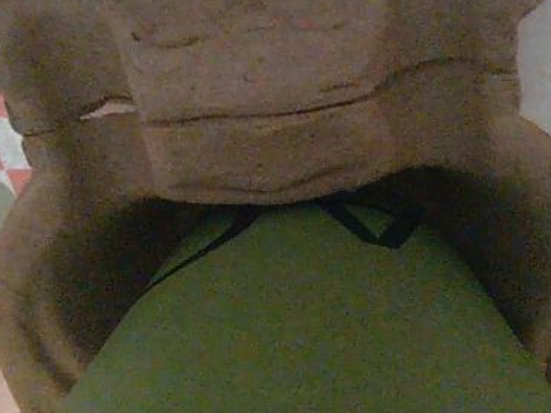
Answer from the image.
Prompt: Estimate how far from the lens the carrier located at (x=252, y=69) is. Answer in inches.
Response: Around 3.1 in

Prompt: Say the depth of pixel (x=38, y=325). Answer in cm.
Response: Around 9.9 cm

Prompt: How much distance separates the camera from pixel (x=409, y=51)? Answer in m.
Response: Around 0.080 m

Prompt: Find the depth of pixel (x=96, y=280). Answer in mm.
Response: Around 100 mm

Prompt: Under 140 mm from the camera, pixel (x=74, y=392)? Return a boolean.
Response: True

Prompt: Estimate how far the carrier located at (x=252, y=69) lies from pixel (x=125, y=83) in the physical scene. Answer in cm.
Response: Around 2.0 cm

